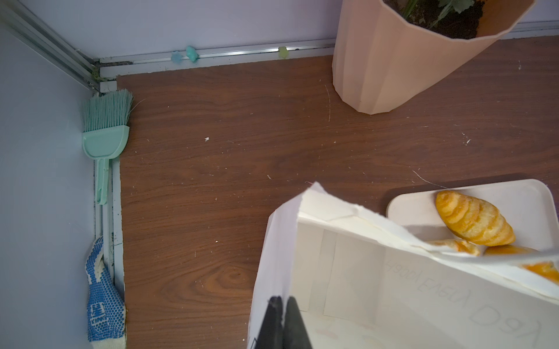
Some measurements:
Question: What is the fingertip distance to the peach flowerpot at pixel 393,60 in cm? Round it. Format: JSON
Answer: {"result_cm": 27}

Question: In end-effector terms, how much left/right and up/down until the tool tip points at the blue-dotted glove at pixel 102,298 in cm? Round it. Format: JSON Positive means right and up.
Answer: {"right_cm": -30, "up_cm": -22}

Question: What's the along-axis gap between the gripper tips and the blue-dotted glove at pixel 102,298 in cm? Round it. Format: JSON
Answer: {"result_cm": 15}

